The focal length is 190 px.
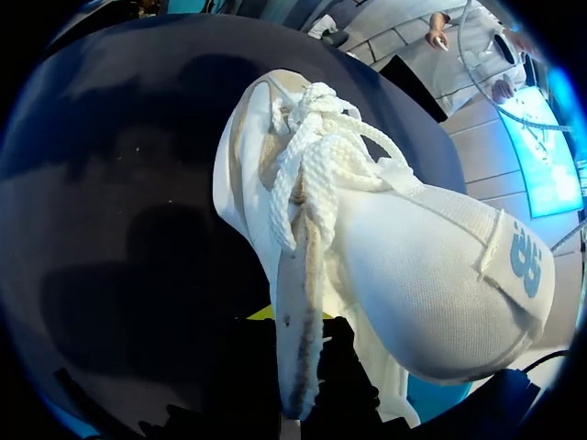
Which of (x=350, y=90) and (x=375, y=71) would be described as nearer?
(x=350, y=90)

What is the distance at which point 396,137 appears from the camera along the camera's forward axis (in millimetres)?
283

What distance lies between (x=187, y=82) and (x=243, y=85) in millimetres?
63

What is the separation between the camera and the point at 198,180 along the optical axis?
14.2cm

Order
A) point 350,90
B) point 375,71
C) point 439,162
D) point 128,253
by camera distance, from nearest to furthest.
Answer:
point 128,253
point 350,90
point 375,71
point 439,162

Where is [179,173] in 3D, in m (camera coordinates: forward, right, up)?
(0.135, -0.091, 0.041)

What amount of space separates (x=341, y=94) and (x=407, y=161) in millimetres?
162

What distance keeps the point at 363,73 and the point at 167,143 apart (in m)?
0.378

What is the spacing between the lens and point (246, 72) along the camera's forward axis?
0.172 meters

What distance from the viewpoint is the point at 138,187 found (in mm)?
118

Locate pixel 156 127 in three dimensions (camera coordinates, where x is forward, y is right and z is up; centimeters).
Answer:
(12.6, -12.1, 8.7)

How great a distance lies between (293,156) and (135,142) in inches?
5.78

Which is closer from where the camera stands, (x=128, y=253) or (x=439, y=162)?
(x=128, y=253)

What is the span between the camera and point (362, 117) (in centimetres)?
24.4

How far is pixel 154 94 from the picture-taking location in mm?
125

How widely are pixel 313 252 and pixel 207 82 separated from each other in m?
0.204

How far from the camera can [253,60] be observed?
0.178 meters

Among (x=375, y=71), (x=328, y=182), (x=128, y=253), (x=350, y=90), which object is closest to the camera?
(x=328, y=182)

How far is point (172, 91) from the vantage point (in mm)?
134

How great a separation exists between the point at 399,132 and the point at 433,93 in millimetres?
658

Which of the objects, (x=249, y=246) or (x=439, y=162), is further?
(x=439, y=162)

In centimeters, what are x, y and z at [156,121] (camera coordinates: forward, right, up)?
(12.6, -12.4, 9.4)

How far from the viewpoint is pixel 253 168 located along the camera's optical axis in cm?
10.5
